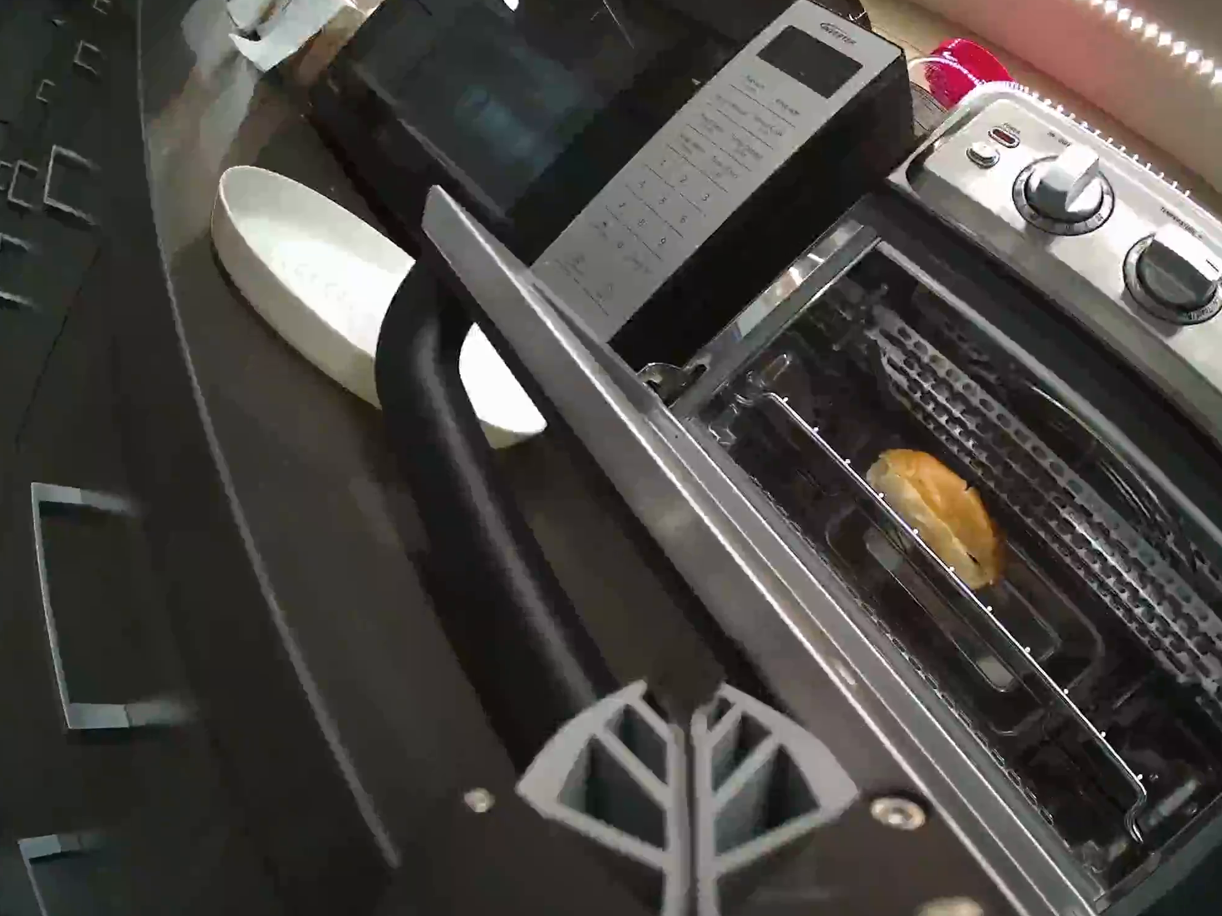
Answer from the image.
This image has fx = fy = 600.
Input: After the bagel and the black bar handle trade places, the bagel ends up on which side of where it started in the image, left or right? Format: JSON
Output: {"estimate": "left"}
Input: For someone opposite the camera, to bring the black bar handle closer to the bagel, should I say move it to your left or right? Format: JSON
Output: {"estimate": "left"}
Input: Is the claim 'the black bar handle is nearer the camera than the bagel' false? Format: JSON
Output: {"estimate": "no"}
